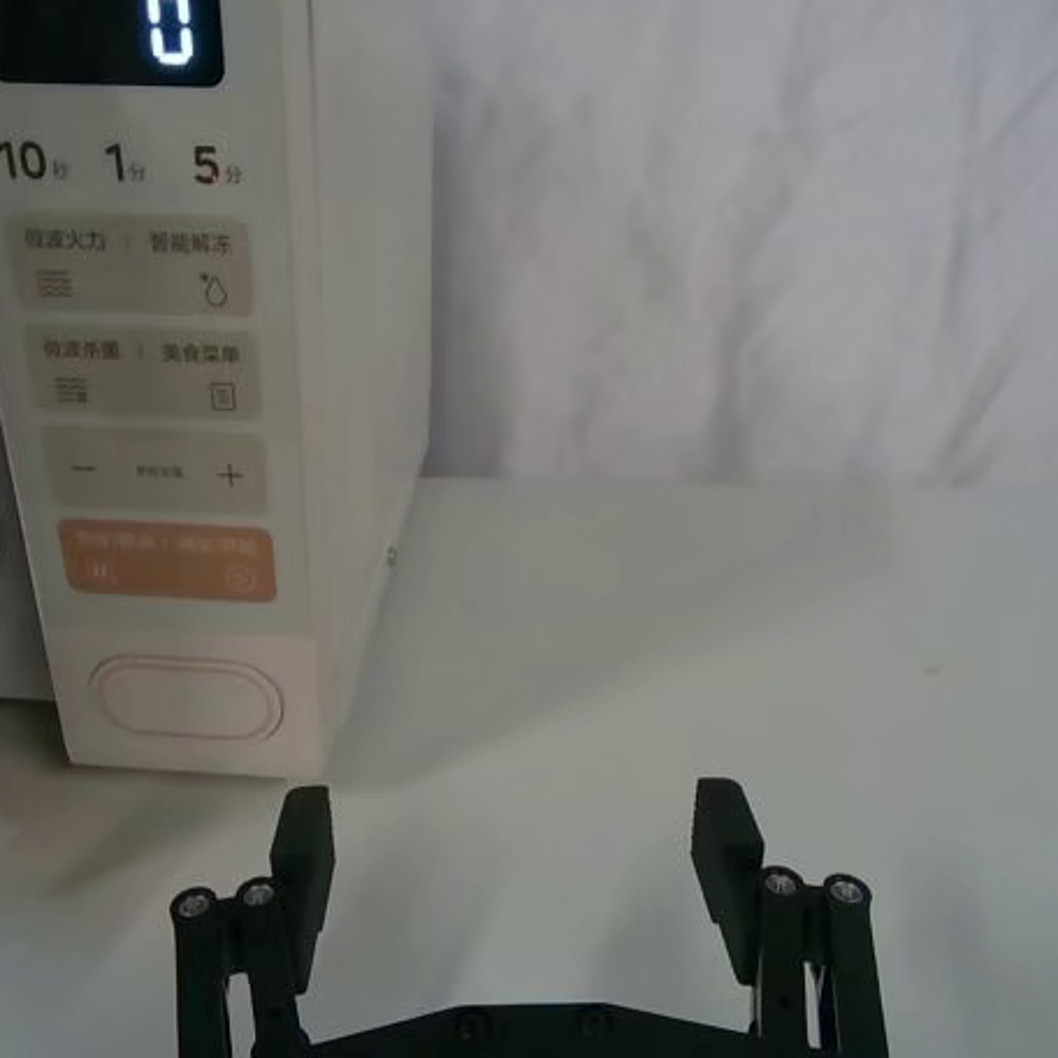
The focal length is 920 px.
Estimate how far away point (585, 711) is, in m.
0.336
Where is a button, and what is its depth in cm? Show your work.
Position in the image: (186, 701)
Opposite edges: (98, 697), (281, 697)
Apparent span = 281 - 98 = 183 px
Actual span ≈ 5.5 cm
Depth = focal length × actual span / apparent span = 920 × 5.5 / 183 = 27.7 cm
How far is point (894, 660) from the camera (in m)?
0.372
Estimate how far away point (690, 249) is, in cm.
54.9
